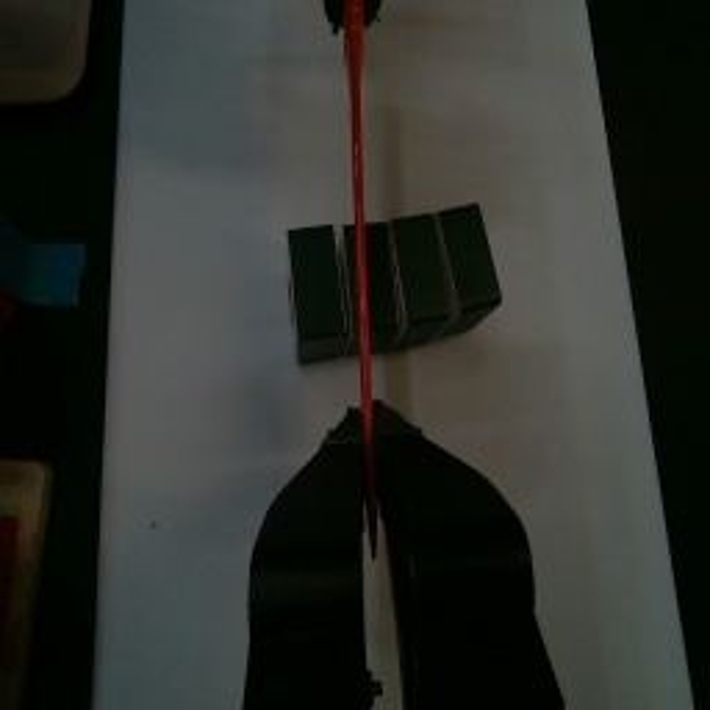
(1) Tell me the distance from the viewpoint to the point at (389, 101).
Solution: Looks like 221 mm.
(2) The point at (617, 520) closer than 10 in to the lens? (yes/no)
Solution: yes
